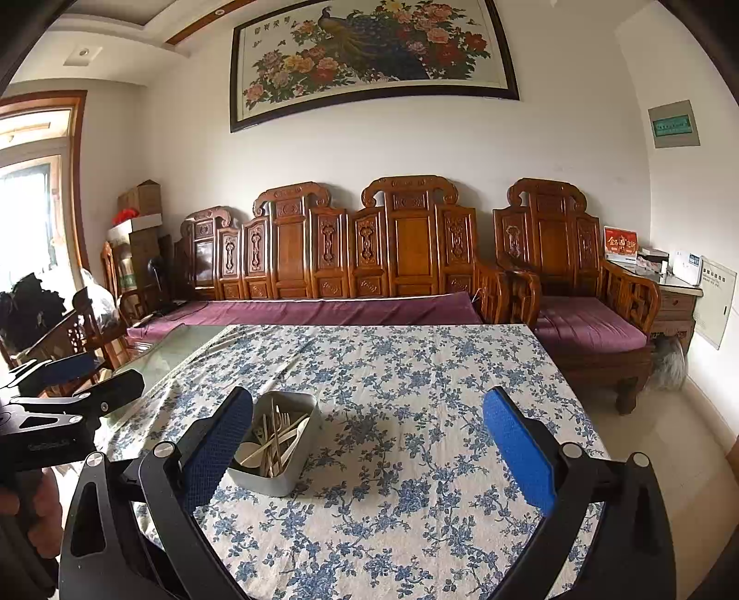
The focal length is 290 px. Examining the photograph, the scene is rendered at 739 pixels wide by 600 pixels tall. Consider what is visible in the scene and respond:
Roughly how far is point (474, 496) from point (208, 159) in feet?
7.357

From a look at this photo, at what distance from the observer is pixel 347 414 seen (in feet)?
1.768

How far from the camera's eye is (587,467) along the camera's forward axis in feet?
0.181

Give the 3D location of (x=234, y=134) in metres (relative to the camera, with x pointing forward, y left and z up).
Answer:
(1.491, 0.896, 1.193)

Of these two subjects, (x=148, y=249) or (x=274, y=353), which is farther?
(x=148, y=249)

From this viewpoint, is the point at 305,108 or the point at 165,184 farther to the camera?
the point at 165,184

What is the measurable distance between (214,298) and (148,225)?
32.64 inches

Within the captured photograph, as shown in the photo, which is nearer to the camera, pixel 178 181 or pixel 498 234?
pixel 498 234

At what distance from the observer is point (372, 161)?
56.59 inches

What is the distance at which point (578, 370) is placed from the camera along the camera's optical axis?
851mm

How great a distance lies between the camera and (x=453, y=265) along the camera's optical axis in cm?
143.8

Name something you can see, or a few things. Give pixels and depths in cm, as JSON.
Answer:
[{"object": "tin", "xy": [282, 480], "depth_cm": 34.6}]

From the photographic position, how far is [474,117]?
4.033 ft

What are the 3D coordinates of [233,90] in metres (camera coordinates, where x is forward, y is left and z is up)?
(1.347, 0.919, 1.517)

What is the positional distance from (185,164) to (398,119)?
158.2cm

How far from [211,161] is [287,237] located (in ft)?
2.894

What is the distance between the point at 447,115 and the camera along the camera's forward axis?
1257mm

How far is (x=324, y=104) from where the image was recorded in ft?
4.367
